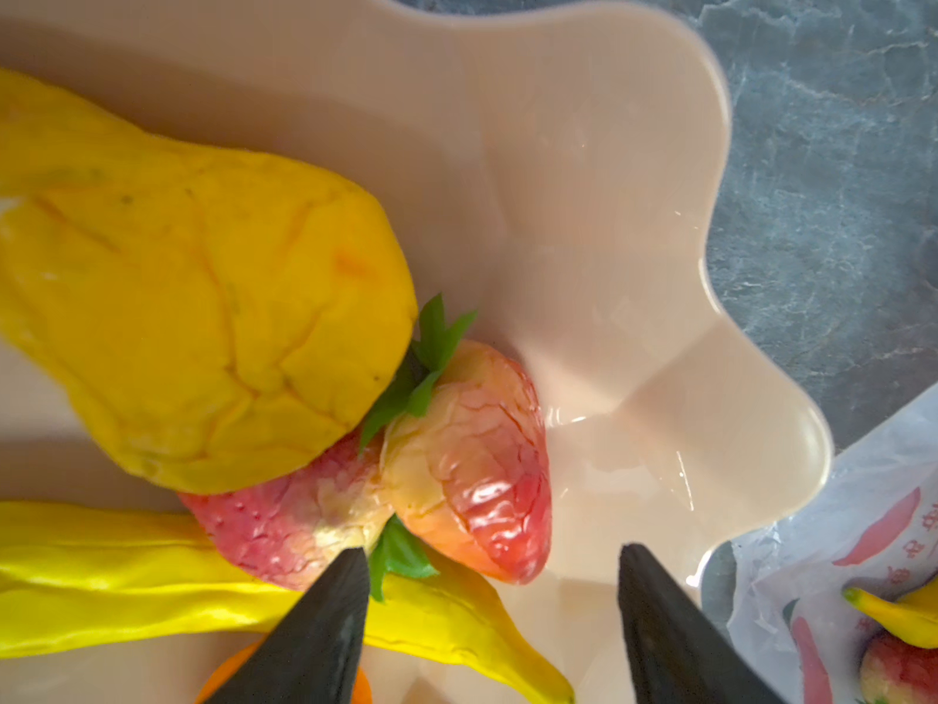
**Question:** Distance of the red toy strawberry seen at (476, 464) from the gripper fingertips?
A: 25 mm
B: 41 mm
**Answer:** A

